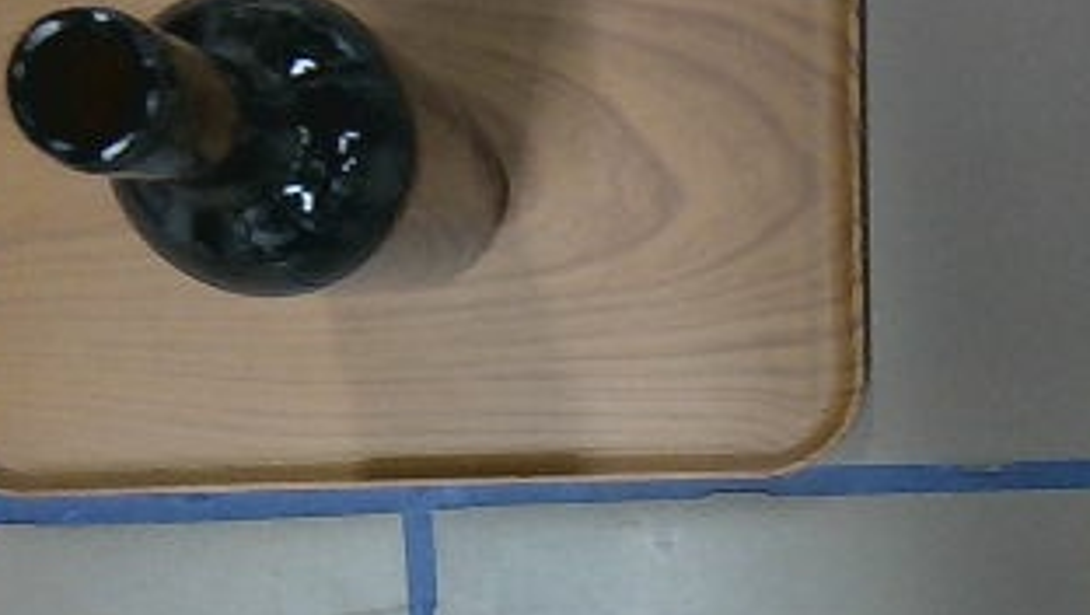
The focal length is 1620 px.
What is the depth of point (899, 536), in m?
0.542
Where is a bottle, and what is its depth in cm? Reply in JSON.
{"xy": [281, 162], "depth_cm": 35.0}
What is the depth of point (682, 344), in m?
0.533
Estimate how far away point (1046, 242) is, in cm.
52.9
